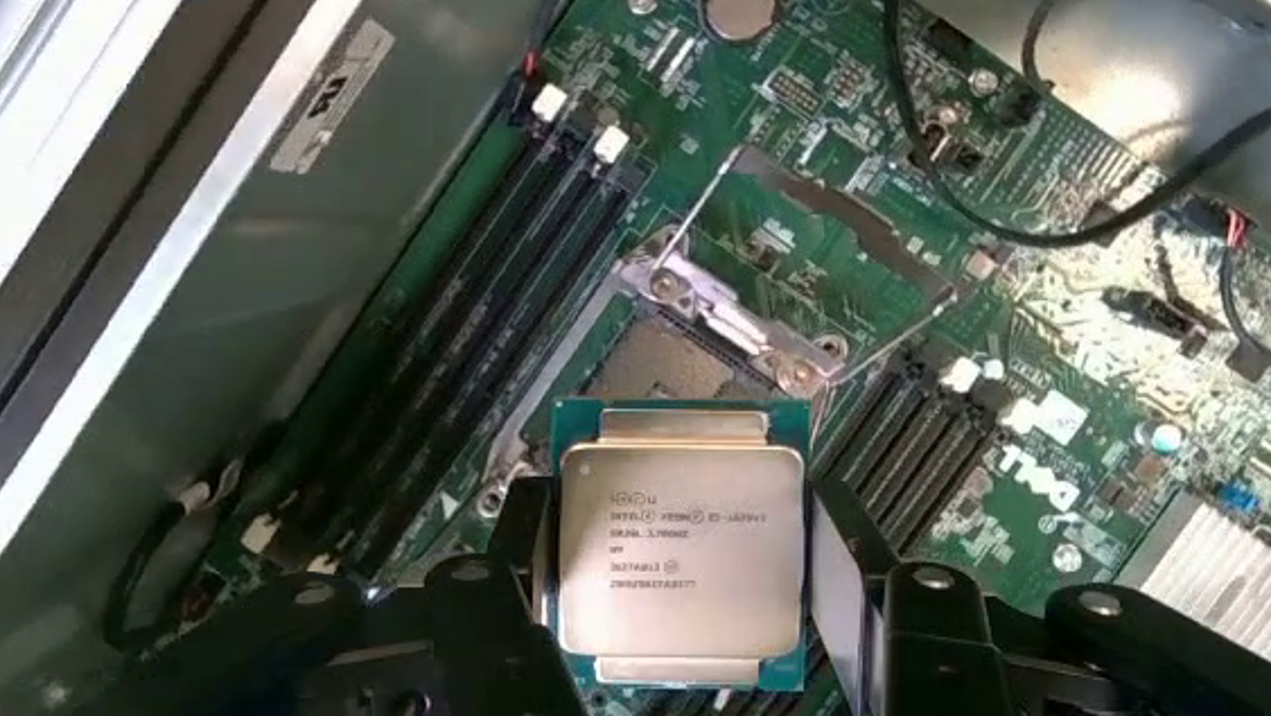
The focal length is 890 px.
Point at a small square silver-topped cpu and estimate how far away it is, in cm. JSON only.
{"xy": [682, 529], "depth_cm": 14.1}
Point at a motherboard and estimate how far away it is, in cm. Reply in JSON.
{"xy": [700, 217], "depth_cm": 25.9}
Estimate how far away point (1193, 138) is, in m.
0.266
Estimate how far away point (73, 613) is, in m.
0.183
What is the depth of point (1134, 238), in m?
0.255
